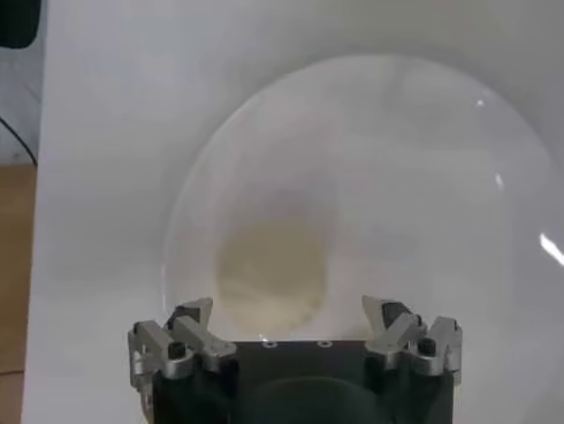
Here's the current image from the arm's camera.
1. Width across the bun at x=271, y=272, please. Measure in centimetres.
7.6 cm
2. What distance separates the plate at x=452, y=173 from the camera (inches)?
11.5 in
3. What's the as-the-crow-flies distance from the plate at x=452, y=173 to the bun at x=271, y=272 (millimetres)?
161 mm
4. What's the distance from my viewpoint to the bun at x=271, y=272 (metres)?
0.263 m
